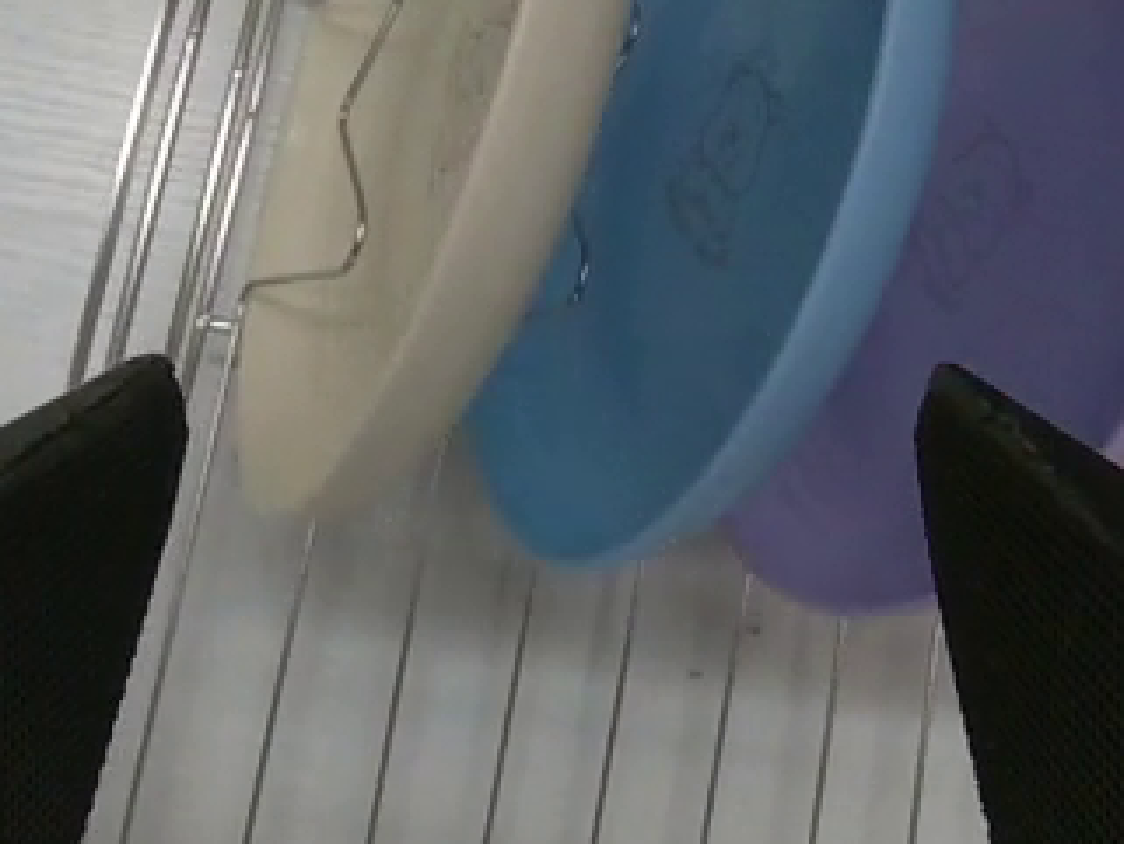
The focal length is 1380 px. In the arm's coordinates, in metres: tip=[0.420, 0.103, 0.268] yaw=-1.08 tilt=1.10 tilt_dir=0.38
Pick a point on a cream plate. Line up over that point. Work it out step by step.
Cream plate: pixel (379, 390)
Where the gripper would land: (454, 446)
Error right in the image ~ -0.014 m
Error up in the image ~ 0.008 m
Image right, in the arm's axes = (cos(yaw), sin(yaw)) = (cos(-1.08), sin(-1.08)) = (0.471, -0.882)
Image up, in the arm's axes = (-sin(yaw), cos(yaw)) = (0.882, 0.471)
Move = error right * image right + error up * image up = -0.014 * (0.471, -0.882) + 0.008 * (0.882, 0.471) = (0.000, 0.016) m
Goal = tip + move = (0.420, 0.103) + (0.000, 0.016) = (0.420, 0.119) m
Distance to move = sqrt(0.000**2 + 0.016**2) = 0.016 m
Lined up before moving (within 0.02 m)? 0.016 < 0.02, so yes
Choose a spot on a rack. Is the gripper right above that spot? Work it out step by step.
Rack: pixel (467, 803)
Where the gripper would land: (454, 446)
Error right in the image ~ 0.022 m
Error up in the image ~ -0.089 m
Image right, in the arm's axes = (cos(yaw), sin(yaw)) = (cos(-1.08), sin(-1.08)) = (0.471, -0.882)
Image up, in the arm's axes = (-sin(yaw), cos(yaw)) = (0.882, 0.471)
Move = error right * image right + error up * image up = 0.022 * (0.471, -0.882) + (-0.089) * (0.882, 0.471) = (-0.068, -0.061) m
Goal = tip + move = (0.420, 0.103) + (-0.068, -0.061) = (0.352, 0.042) m
Distance to move = sqrt((-0.068)**2 + (-0.061)**2) = 0.091 m
Lined up (within 0.02 m)? 0.091 >= 0.02, so no
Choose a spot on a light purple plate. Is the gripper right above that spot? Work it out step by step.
Light purple plate: pixel (1087, 204)
Where the gripper would land: (454, 446)
Error right in the image ~ 0.132 m
Error up in the image ~ 0.054 m
Image right, in the arm's axes = (cos(yaw), sin(yaw)) = (cos(-1.08), sin(-1.08)) = (0.471, -0.882)
Image up, in the arm's axes = (-sin(yaw), cos(yaw)) = (0.882, 0.471)
Move = error right * image right + error up * image up = 0.132 * (0.471, -0.882) + 0.054 * (0.882, 0.471) = (0.110, -0.091) m
Goal = tip + move = (0.420, 0.103) + (0.110, -0.091) = (0.530, 0.012) m
Distance to move = sqrt(0.110**2 + (-0.091)**2) = 0.143 m
Lined up (within 0.02 m)? 0.143 >= 0.02, so no
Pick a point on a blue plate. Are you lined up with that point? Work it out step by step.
Blue plate: pixel (768, 127)
Where the gripper would land: (454, 446)
Error right in the image ~ 0.069 m
Error up in the image ~ 0.072 m
Image right, in the arm's axes = (cos(yaw), sin(yaw)) = (cos(-1.08), sin(-1.08)) = (0.471, -0.882)
Image up, in the arm's axes = (-sin(yaw), cos(yaw)) = (0.882, 0.471)
Move = error right * image right + error up * image up = 0.069 * (0.471, -0.882) + 0.072 * (0.882, 0.471) = (0.096, -0.027) m
Goal = tip + move = (0.420, 0.103) + (0.096, -0.027) = (0.516, 0.076) m
Distance to move = sqrt(0.096**2 + (-0.027)**2) = 0.100 m
Lined up (within 0.02 m)? 0.100 >= 0.02, so no
